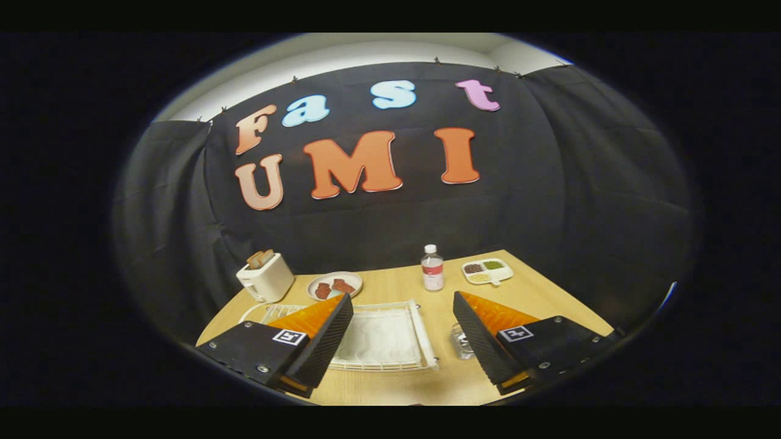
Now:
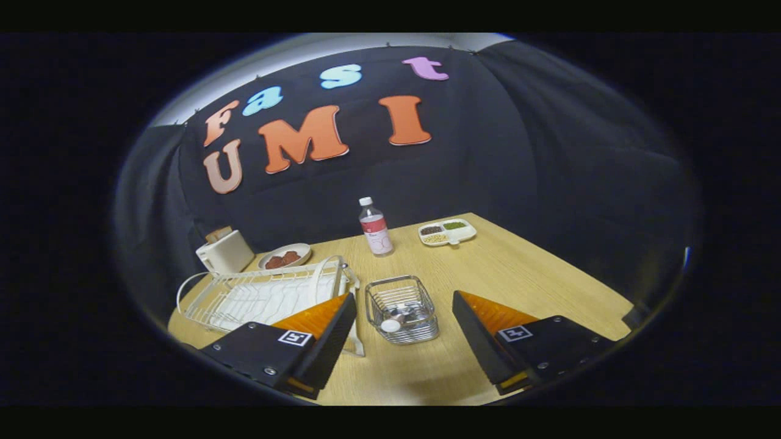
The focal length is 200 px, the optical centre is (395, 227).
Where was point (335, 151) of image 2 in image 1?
[389, 184]
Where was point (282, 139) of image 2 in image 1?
[332, 163]
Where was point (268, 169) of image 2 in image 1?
[315, 194]
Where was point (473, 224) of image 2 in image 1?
[509, 264]
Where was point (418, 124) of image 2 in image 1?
[469, 162]
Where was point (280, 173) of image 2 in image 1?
[327, 199]
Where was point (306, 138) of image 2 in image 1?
[359, 166]
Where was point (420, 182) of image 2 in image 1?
[464, 220]
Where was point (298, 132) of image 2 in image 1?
[350, 157]
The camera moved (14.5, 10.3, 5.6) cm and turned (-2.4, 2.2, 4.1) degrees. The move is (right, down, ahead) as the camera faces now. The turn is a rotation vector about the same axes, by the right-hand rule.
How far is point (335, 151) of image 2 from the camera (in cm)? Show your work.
Same point in image 1: (389, 184)
Lens distortion: too large to triangulate
Depth ≈ 62.9 cm
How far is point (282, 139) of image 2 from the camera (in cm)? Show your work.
Same point in image 1: (332, 163)
Lens distortion: too large to triangulate
Depth ≈ 59.3 cm
